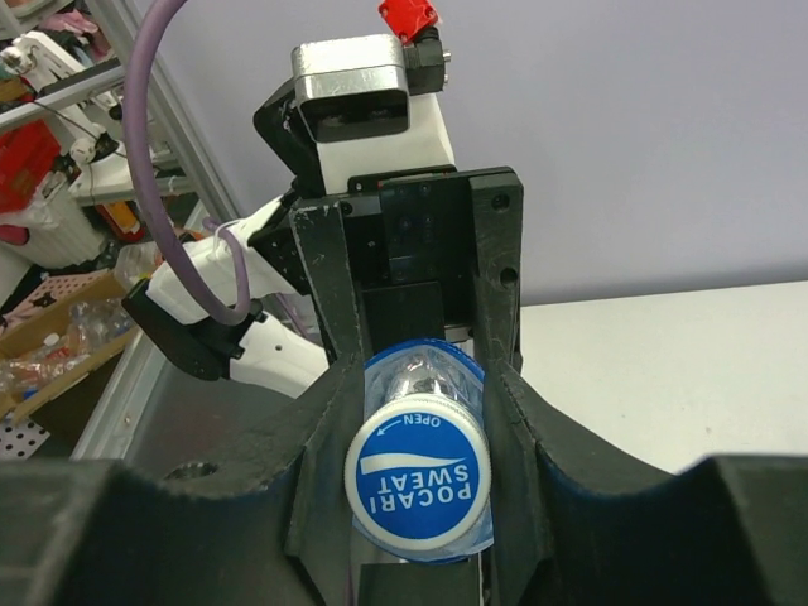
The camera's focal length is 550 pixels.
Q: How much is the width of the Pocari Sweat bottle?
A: 2.7 centimetres
